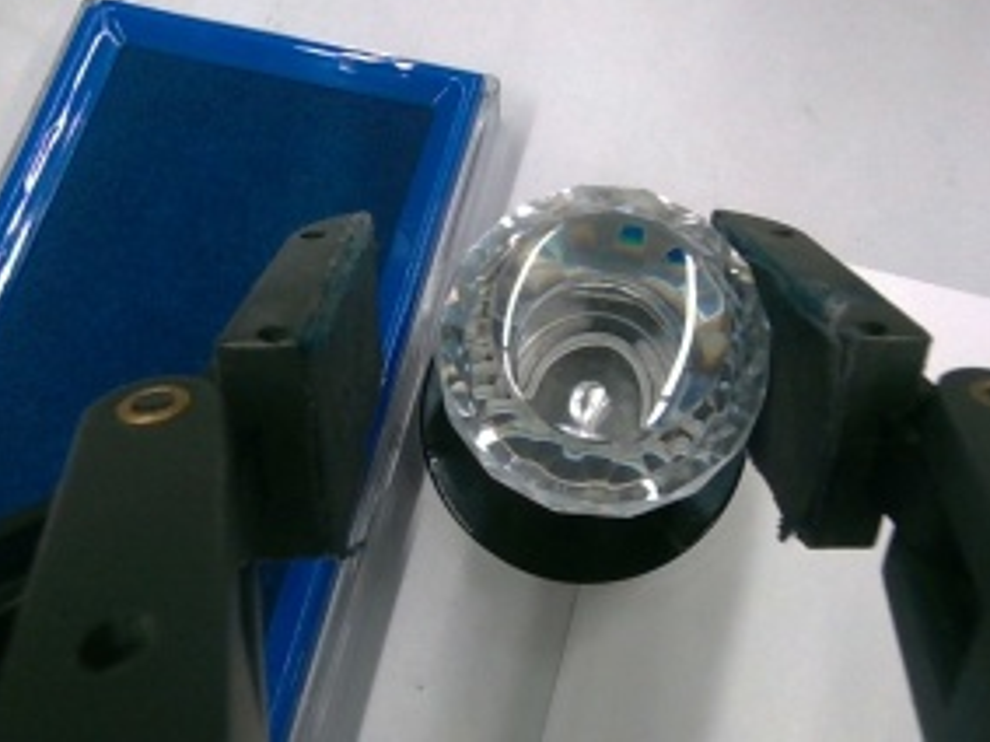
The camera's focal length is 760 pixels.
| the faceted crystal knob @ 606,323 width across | 0.039 metres |
